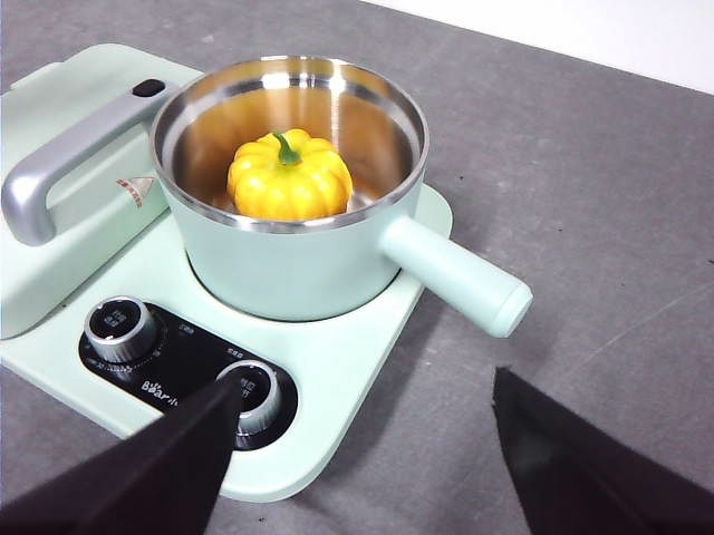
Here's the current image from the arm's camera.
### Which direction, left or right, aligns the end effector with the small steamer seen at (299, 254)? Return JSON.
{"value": "left"}

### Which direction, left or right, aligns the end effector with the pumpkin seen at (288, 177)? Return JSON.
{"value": "left"}

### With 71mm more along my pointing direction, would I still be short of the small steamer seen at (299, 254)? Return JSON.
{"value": true}

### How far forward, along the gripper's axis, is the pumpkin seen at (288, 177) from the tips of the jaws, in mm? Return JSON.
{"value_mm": 212}

